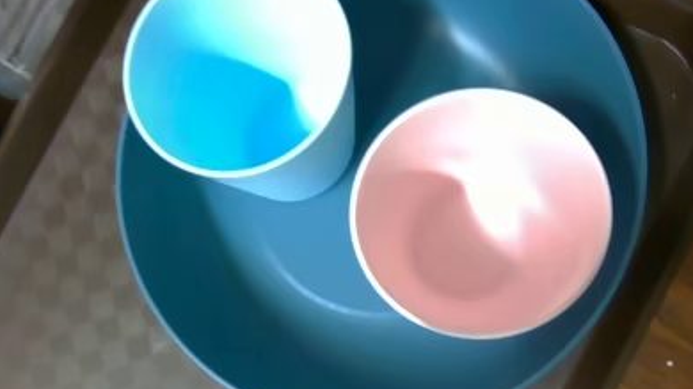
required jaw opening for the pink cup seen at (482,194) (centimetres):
8
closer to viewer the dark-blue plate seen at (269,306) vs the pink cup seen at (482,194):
pink cup
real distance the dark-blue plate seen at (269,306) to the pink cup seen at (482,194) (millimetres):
114
